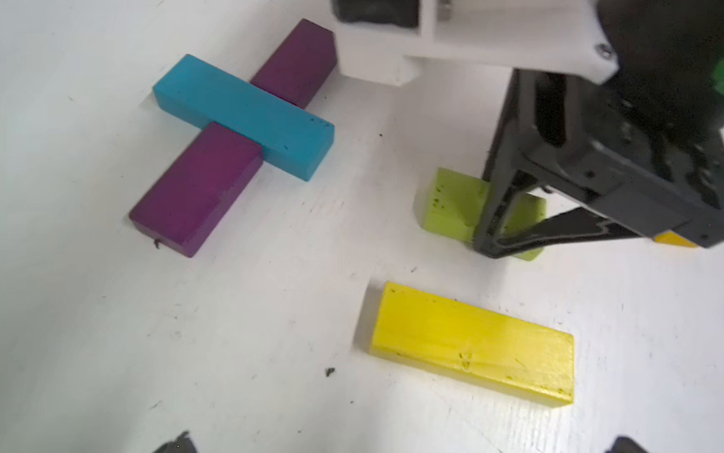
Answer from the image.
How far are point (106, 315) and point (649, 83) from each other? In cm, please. 21.5 cm
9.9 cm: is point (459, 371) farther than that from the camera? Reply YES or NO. YES
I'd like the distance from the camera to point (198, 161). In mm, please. 207 mm
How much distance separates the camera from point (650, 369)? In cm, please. 19.5 cm
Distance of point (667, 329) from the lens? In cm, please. 20.5 cm
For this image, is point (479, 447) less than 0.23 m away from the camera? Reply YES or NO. YES
